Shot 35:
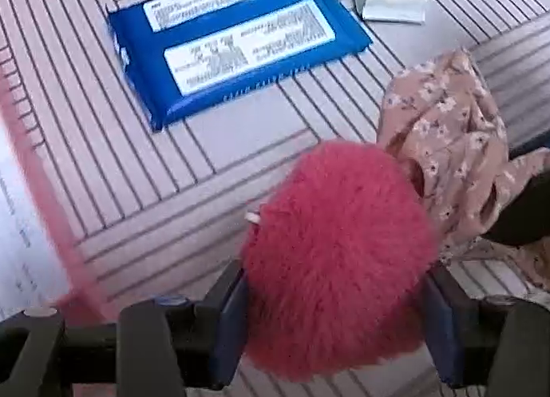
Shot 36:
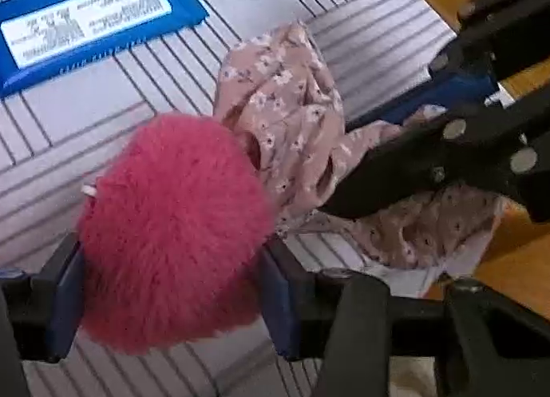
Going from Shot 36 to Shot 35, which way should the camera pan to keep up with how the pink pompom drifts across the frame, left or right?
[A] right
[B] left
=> A
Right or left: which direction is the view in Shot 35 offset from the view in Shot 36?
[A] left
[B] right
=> A
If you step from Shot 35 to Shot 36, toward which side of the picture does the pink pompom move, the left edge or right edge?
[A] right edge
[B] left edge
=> B
